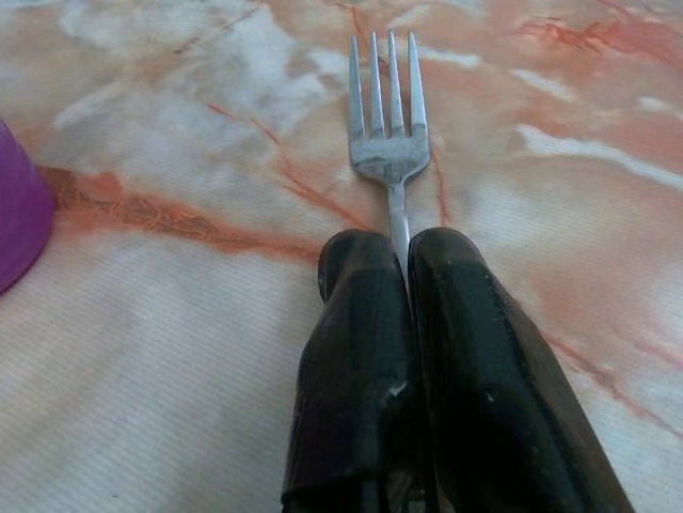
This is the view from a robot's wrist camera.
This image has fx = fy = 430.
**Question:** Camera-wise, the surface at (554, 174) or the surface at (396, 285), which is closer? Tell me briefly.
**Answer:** The surface at (396, 285), it seems.

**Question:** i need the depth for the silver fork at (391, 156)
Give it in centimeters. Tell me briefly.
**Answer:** It's roughly 13.3 cm from the lens.

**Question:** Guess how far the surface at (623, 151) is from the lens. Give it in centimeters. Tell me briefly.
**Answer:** 12.9 cm from the camera.

